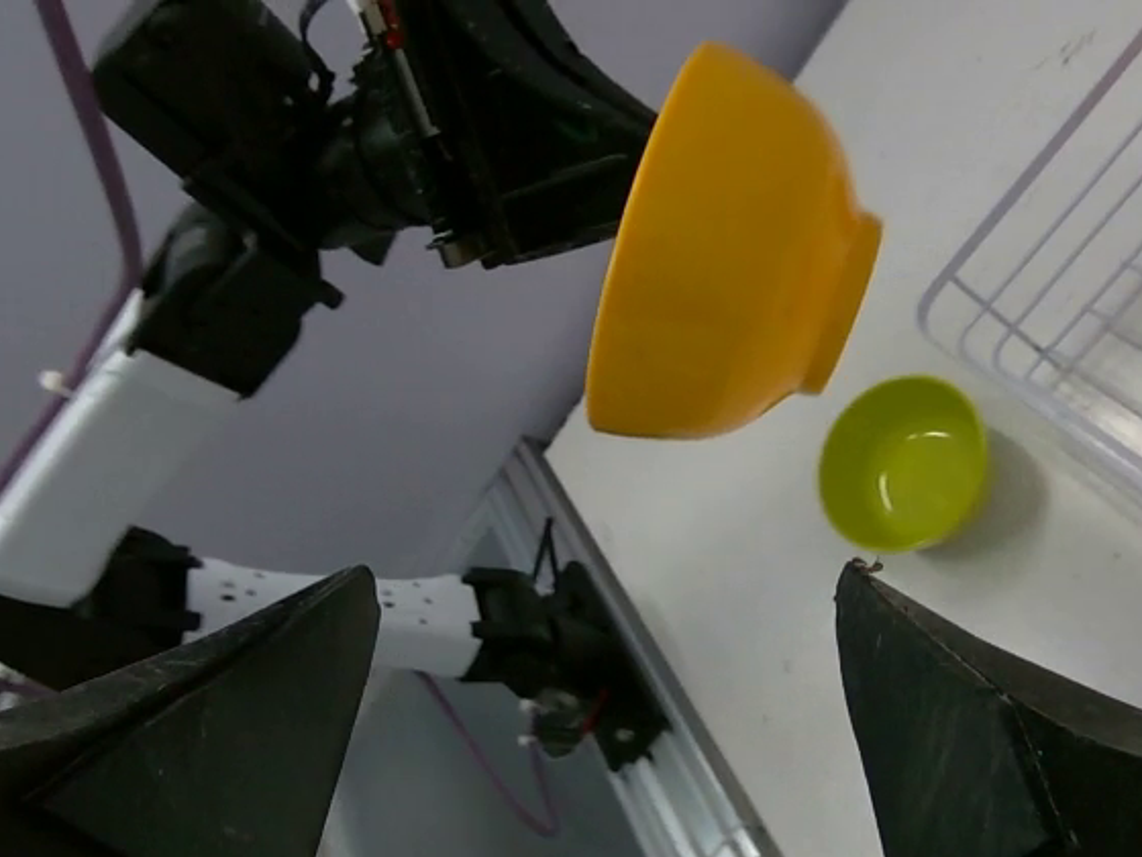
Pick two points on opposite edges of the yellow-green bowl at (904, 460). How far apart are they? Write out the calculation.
Real size ≈ 10.7 cm
Edges: (902, 378), (902, 549)
Size in the image = 549 − 378 = 171 px
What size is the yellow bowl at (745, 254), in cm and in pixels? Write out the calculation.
Real size ≈ 9.0 cm
Edges: (683, 438), (798, 91)
Size in the image = √((798 − 683)² + (438 − 91)²) = 366 px
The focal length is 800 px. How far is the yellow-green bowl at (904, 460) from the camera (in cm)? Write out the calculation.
Distance from the camera = focal length × real size ÷ size in the image = 800 × 10.7 ÷ 171 = 50.1 cm
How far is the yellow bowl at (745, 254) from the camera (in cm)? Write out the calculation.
Distance from the camera = focal length × real size ÷ size in the image = 800 × 9.0 ÷ 366 = 19.7 cm
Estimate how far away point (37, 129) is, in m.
0.60
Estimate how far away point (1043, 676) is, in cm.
9.3
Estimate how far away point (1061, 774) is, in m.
0.07
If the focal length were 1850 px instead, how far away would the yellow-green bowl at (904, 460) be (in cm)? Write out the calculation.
Distance from the camera = focal length × real size ÷ size in the image = 1850 × 10.7 ÷ 171 = 115.8 cm
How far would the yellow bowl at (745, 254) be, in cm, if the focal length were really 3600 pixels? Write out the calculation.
Distance from the camera = focal length × real size ÷ size in the image = 3600 × 9.0 ÷ 366 = 88.5 cm
